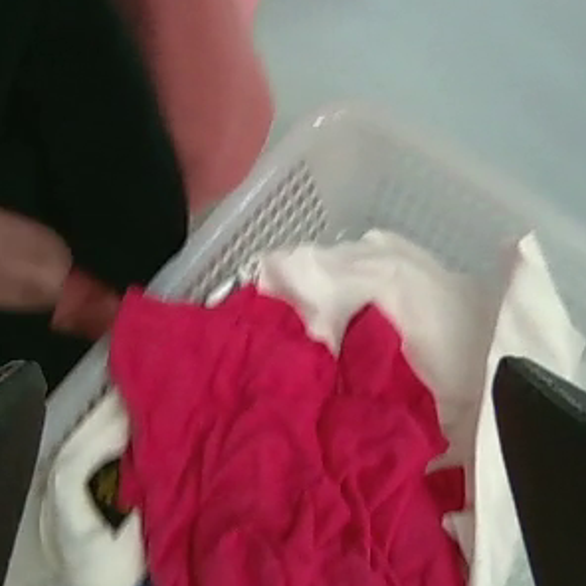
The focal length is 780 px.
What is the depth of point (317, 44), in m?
0.606
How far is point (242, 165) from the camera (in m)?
0.450
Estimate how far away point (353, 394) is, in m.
0.464
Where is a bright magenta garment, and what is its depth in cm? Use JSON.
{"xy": [301, 557], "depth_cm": 40.2}
